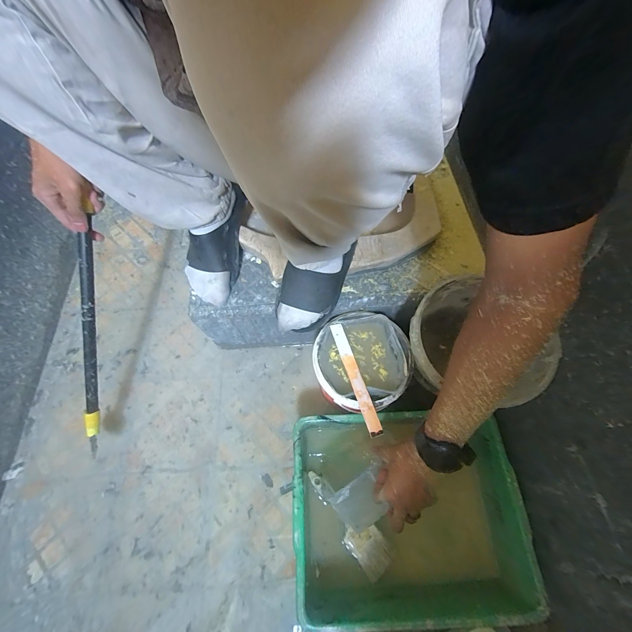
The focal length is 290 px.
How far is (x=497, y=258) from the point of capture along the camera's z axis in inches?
9.37

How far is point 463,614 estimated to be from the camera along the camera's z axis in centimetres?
43.6

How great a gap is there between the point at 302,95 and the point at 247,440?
0.682 m

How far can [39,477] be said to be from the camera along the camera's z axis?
2.024ft

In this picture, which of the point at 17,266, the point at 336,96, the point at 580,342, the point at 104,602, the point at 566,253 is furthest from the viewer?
the point at 17,266

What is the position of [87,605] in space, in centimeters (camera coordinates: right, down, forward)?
(-42.8, 54.2, 53.3)

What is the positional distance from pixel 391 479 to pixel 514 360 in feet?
0.881

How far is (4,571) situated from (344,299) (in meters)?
0.853

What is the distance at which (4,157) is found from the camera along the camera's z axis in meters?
0.669

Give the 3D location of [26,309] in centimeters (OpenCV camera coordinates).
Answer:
(-70.6, -1.6, 69.5)

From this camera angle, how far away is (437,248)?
62.0cm

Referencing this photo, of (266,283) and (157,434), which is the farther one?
(157,434)

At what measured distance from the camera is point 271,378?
0.713 metres

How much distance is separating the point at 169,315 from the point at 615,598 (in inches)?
38.93

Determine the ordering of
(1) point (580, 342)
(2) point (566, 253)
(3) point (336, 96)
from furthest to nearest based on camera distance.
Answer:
(1) point (580, 342), (2) point (566, 253), (3) point (336, 96)

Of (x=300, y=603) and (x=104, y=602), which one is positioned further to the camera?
(x=104, y=602)

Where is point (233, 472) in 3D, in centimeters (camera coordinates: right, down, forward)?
(-18.1, 34.5, 62.8)

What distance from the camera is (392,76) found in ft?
0.324

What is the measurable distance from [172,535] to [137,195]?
0.643 metres

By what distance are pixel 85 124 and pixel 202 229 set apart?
228 mm

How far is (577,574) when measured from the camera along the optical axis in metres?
0.446

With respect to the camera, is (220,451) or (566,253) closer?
(566,253)

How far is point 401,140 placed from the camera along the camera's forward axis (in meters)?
0.127
